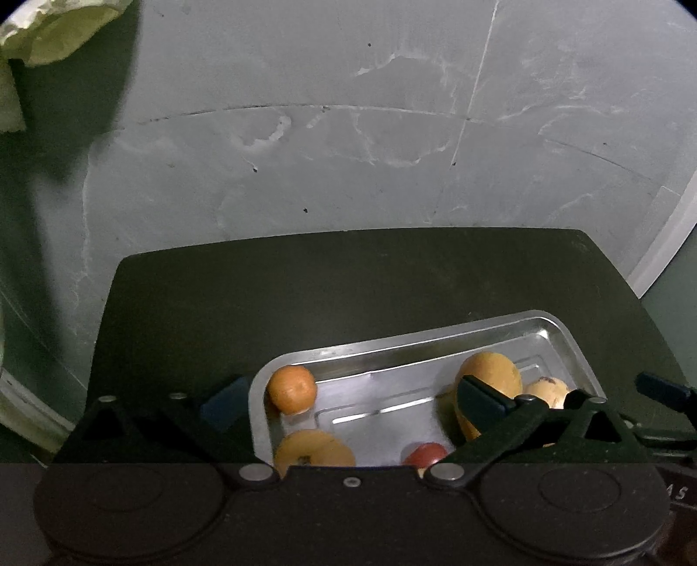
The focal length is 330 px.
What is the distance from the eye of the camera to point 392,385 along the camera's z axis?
23.8cm

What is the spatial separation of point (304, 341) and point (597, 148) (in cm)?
47.6

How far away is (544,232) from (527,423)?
447 mm

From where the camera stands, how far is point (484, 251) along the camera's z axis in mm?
365

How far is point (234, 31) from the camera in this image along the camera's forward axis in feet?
0.574

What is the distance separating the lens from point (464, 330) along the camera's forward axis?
0.263 metres

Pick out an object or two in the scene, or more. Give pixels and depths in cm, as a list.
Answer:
- yellow mango (492, 375): 19.6 cm
- dark table (349, 279): 30.7 cm
- shiny metal tray (562, 340): 27.2 cm
- small orange (291, 389): 19.9 cm
- bigger orange fruit (314, 451): 16.2 cm
- small red fruit (425, 454): 18.5 cm

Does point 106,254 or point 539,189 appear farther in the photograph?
point 539,189

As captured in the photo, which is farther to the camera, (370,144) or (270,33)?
(370,144)

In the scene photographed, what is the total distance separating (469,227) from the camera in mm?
401

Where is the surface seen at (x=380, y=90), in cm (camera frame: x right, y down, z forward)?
(2.8, -18.2, 24.5)

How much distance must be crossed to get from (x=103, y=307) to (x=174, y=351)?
219 millimetres

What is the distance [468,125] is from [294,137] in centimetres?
17.8

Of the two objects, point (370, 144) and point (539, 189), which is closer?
point (370, 144)

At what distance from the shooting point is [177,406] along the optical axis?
0.086m

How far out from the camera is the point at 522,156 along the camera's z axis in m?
0.327

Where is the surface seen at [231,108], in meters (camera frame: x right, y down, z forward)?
(-0.098, -0.158, 0.226)

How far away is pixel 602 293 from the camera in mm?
350
